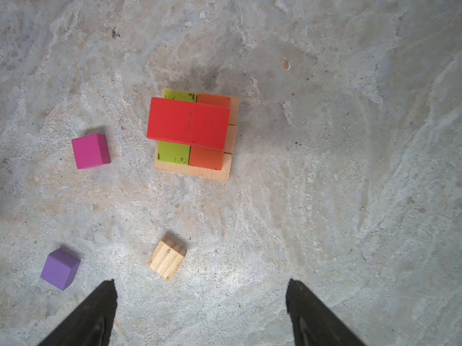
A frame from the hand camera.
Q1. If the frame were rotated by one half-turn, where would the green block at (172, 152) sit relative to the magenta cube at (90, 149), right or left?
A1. Left

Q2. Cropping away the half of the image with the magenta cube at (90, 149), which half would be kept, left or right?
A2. Right

